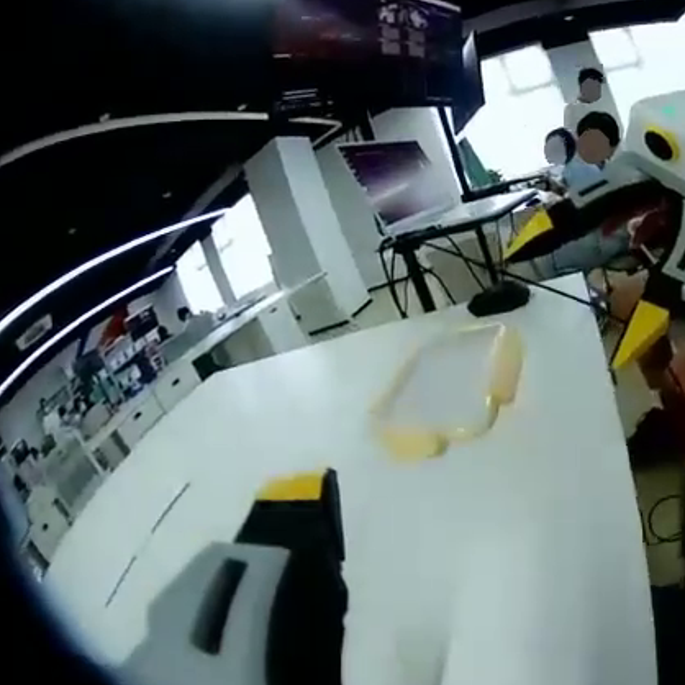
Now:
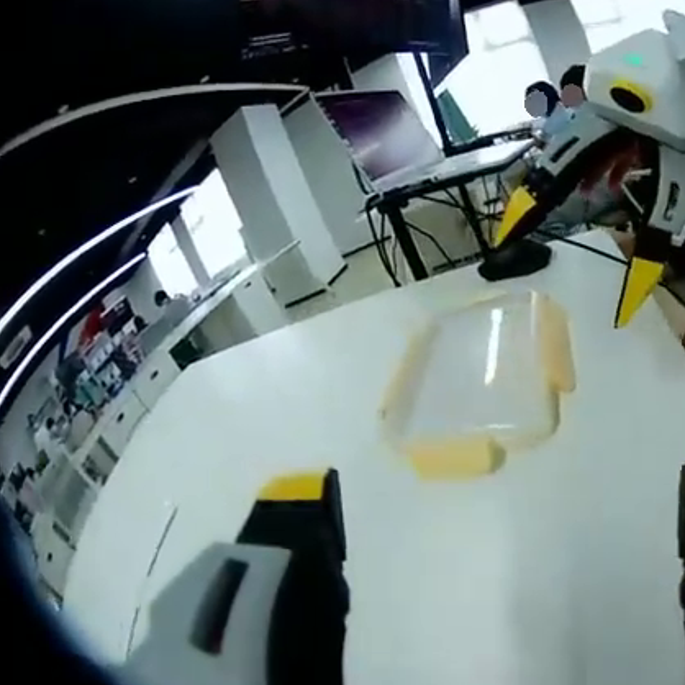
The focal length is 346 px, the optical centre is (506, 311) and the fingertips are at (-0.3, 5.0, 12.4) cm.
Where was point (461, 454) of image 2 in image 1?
[417, 441]
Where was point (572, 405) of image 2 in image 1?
[509, 415]
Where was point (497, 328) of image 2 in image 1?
[470, 353]
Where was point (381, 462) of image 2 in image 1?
[362, 447]
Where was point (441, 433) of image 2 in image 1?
[409, 427]
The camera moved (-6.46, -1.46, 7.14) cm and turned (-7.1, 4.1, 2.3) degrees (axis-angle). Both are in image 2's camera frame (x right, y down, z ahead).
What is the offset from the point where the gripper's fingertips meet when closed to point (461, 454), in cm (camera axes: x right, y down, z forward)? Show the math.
Match in image 1: (417, 441)
Lens distortion: too large to triangulate
Depth by eye ≈ 22.0 cm
Right of the camera ≈ -3.1 cm
Down from the camera ≈ 9.7 cm
Offset = (right, down, depth) - fingertips = (-3.1, 9.7, 22.0) - (-0.3, 5.0, 12.4) = (-2.8, 4.7, 9.6) cm
Between the fingers? no
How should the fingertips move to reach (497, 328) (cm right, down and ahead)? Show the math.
Match in image 1: (470, 353)
Lens distortion: small
Without the rotation = (470, 353) rotated by (7.1, -4.1, -2.3) degrees = (446, 312)
Disparity in x = 446 - 497 = -51 px
Pixels from centre = 446 - 506 = -60 px
Depth = (focal length × move right - pixels from centre × move ahead) / disparity = (346 × (-6.46) - (-60) × 7.14) / (-51) = (-2235.16 - (-428.4)) / (-51) = -1806.76 / (-51) = 35.4 cm
Right of the camera = (x - centre x) × depth / focal length = (497 - 506) × 35.4 / 346 = -0.9 cm
Down from the camera = (y - centre y) × depth / focal length = (328 - 311) × 35.4 / 346 = 1.7 cm
Offset = (right, down, depth) - fingertips = (-0.9, 1.7, 35.4) - (-0.3, 5.0, 12.4) = (-0.6, -3.3, 23.0) cm
Between the fingers? no
